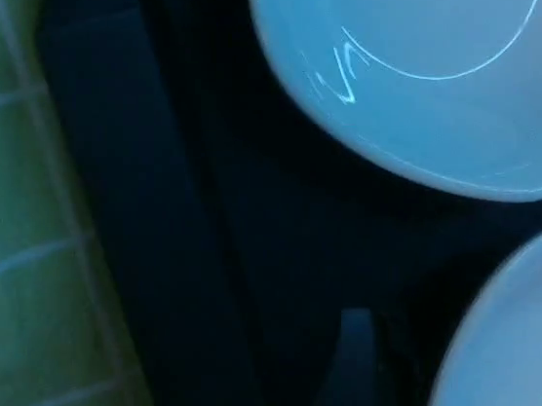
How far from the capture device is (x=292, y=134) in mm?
249

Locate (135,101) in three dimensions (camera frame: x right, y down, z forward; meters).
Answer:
(-0.032, -0.024, 0.210)

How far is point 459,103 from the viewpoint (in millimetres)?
257

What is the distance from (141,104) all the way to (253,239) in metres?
0.056

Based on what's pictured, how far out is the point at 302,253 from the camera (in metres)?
0.252

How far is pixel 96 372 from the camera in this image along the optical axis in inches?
9.37

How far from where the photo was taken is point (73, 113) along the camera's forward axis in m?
0.208

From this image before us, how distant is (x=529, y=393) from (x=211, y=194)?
0.122m

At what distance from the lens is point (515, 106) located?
0.257 m

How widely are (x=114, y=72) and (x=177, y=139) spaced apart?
0.073 ft

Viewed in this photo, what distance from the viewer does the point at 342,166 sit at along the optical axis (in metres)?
0.255

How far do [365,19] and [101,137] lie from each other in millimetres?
86

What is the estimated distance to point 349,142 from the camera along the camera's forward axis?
22.3 centimetres

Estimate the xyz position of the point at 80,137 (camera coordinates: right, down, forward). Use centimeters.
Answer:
(-4.5, -1.6, 20.9)

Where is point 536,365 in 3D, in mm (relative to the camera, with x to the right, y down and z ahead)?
(83, 51, 277)

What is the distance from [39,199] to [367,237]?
3.69 inches

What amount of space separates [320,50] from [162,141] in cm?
5.4

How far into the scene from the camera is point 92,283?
0.772 ft
